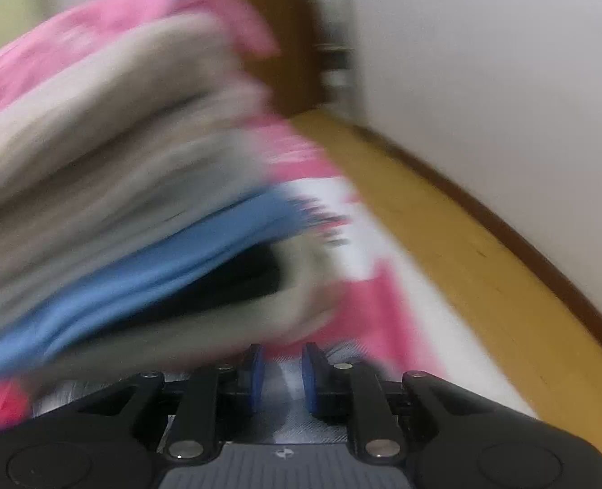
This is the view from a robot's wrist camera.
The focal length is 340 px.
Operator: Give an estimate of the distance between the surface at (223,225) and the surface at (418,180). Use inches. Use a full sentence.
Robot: The direct distance between the surface at (223,225) and the surface at (418,180) works out to 54.9 inches.
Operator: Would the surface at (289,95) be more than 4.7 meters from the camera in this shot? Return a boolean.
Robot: false
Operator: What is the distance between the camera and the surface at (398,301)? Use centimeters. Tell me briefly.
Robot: The surface at (398,301) sits 24.8 centimeters from the camera.
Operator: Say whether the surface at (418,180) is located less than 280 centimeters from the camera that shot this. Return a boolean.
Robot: true
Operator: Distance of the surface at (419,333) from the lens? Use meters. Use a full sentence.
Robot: Measured from the camera, the surface at (419,333) is 0.223 meters away.
